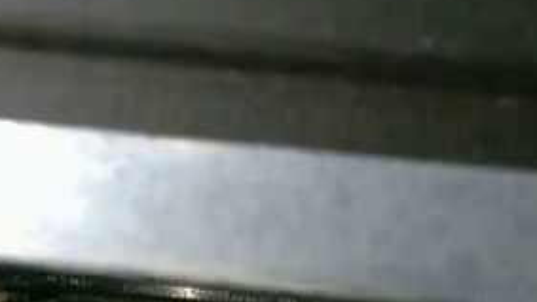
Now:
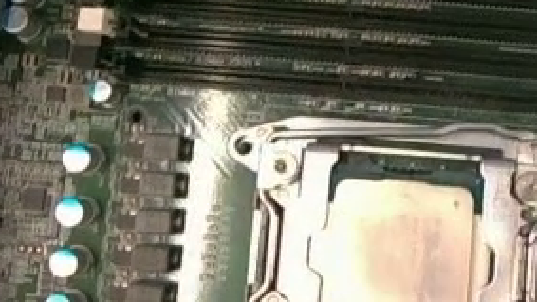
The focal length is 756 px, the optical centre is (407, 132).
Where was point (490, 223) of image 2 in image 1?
out of view
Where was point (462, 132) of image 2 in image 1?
out of view
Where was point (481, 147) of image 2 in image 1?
out of view
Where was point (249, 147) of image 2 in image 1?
out of view
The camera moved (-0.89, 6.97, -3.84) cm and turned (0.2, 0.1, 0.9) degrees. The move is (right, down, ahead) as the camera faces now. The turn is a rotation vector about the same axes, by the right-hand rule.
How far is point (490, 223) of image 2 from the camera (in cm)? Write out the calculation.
Same point in image 1: out of view, so can't triangulate
Depth by eye ≈ 20.6 cm
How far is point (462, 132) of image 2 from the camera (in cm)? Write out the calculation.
Same point in image 1: out of view, so can't triangulate
Depth by eye ≈ 21.4 cm
